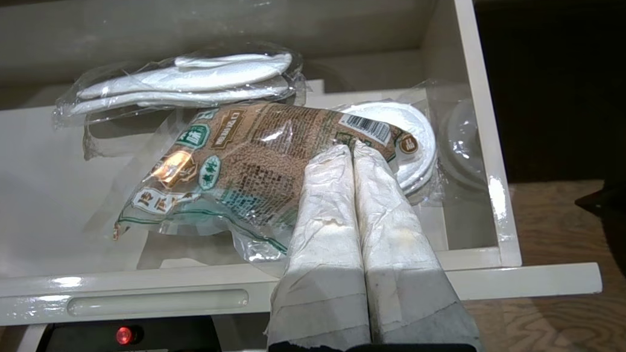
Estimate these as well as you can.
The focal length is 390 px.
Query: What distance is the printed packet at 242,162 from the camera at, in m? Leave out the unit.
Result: 0.374
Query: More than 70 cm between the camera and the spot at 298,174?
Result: No.
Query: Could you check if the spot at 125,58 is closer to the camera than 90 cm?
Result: Yes.
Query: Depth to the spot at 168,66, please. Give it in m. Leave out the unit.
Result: 0.450
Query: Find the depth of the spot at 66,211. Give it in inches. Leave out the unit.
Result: 19.2
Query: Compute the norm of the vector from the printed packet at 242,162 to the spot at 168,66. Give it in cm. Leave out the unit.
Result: 16.9
